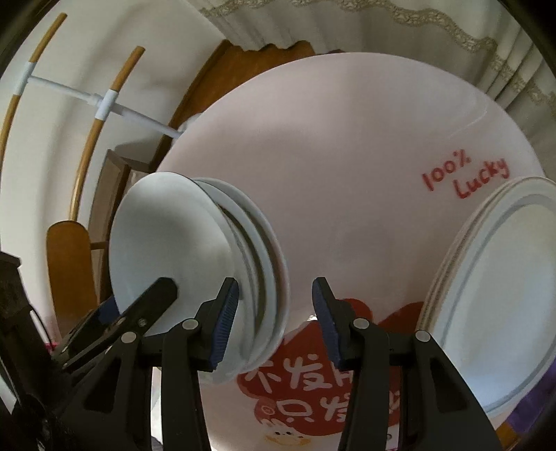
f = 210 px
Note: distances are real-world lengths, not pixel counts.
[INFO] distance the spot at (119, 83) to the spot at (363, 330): 100.1 centimetres
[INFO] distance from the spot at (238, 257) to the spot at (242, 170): 10.4 centimetres
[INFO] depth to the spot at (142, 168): 95.6 centimetres
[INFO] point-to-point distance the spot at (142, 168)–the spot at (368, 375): 121.2 centimetres
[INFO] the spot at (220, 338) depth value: 7.8 centimetres
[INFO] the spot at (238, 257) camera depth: 10.1 centimetres
